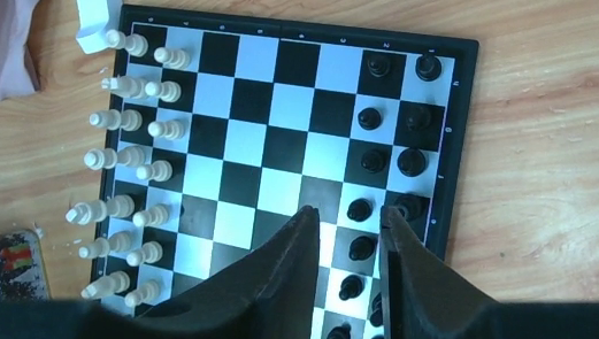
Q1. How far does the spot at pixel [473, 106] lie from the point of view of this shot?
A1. roughly 33.1 centimetres

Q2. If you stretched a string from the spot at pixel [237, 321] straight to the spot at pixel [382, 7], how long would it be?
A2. roughly 32.4 centimetres

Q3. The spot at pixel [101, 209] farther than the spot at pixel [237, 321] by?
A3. roughly 32.4 centimetres

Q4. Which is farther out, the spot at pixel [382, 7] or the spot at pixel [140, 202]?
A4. the spot at pixel [140, 202]

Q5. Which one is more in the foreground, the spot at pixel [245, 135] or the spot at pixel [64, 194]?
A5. the spot at pixel [245, 135]

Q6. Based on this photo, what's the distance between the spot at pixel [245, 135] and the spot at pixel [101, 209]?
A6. roughly 12.0 centimetres

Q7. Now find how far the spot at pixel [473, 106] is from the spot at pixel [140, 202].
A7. roughly 27.0 centimetres

